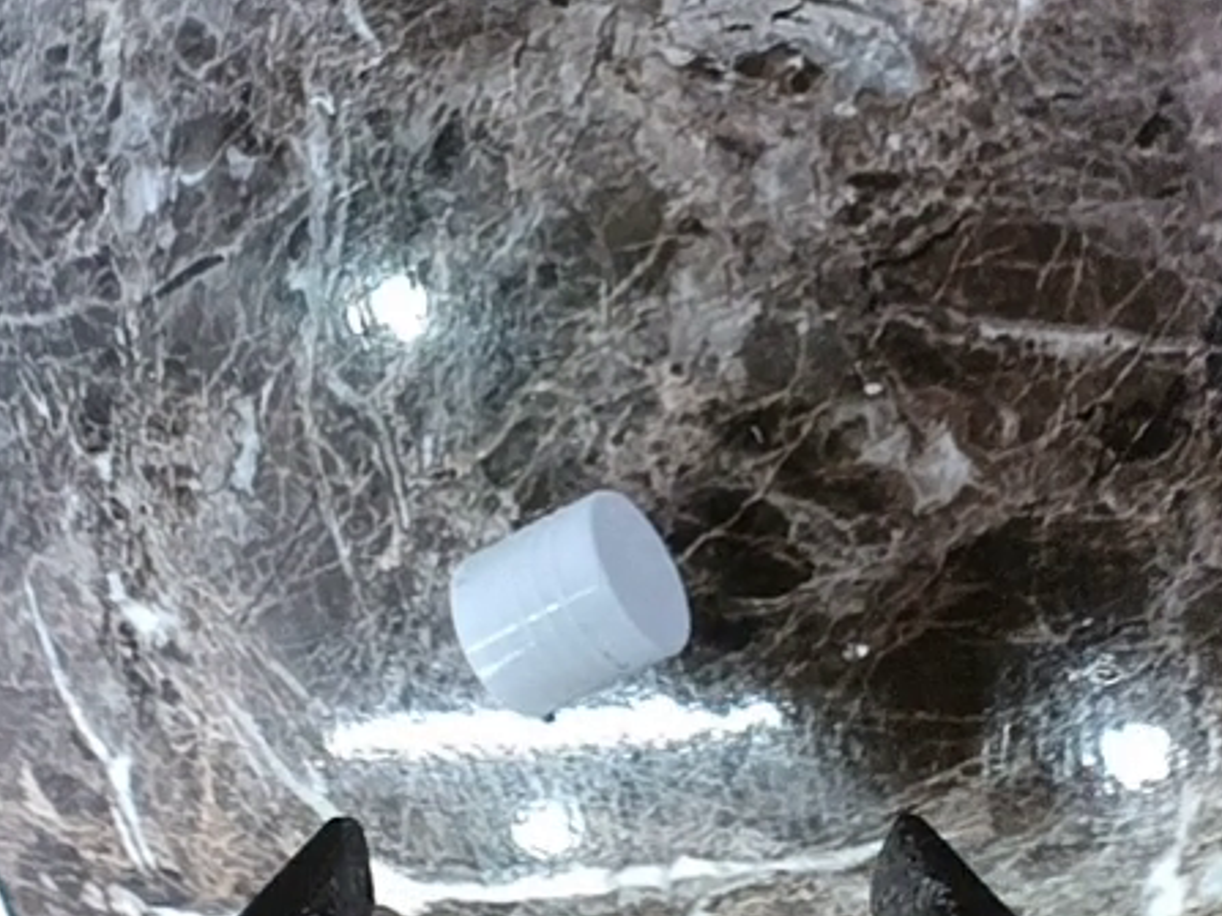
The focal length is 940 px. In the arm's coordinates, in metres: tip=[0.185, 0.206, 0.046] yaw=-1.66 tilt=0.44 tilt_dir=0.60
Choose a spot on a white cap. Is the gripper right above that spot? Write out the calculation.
White cap: pixel (564, 608)
Where the gripper would land: (699, 720)
Gap right in the image ~ -0.012 m
Gap up in the image ~ 0.025 m
Image right, in the arm's axes = (cos(yaw), sin(yaw)) = (cos(-1.66), sin(-1.66)) = (-0.089, -0.996)
Image up, in the arm's axes = (-sin(yaw), cos(yaw)) = (0.996, -0.089)
Move = gap right * image right + gap up * image up = -0.012 * (-0.089, -0.996) + 0.025 * (0.996, -0.089) = (0.026, 0.010) m
Target = tip + move = (0.185, 0.206) + (0.026, 0.010) = (0.211, 0.216) m
Distance to move = sqrt(0.026**2 + 0.010**2) = 0.028 m
Lined up (within 0.02 m)? 0.028 >= 0.02, so no
